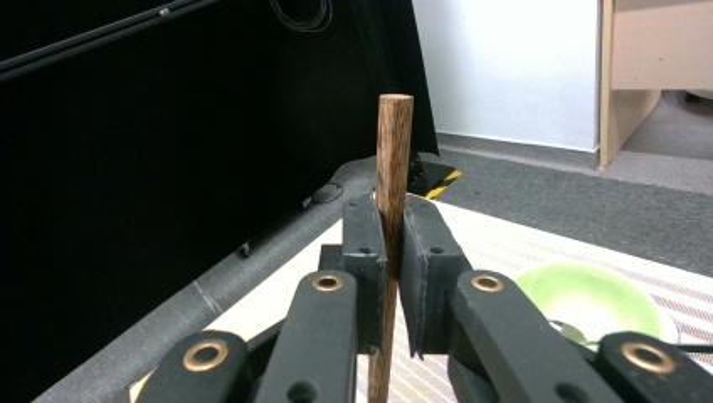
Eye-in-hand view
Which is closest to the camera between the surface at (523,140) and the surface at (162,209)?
surface at (162,209)
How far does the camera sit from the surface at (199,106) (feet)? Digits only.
4.3
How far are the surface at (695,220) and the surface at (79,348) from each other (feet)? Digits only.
6.7
